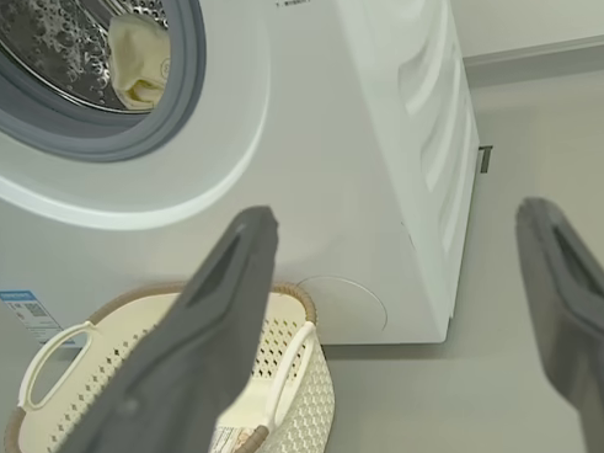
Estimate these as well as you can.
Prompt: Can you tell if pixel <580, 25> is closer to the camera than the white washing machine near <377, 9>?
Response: no

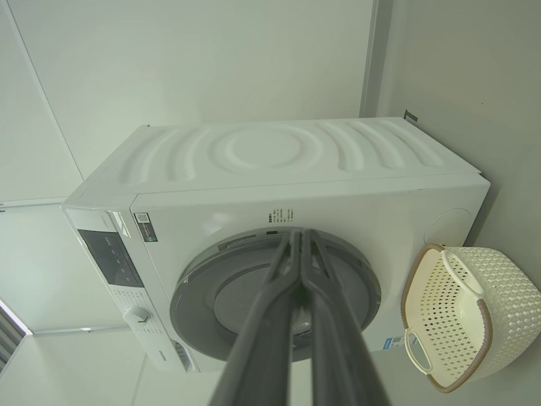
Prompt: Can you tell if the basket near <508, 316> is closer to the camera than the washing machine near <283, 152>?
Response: yes

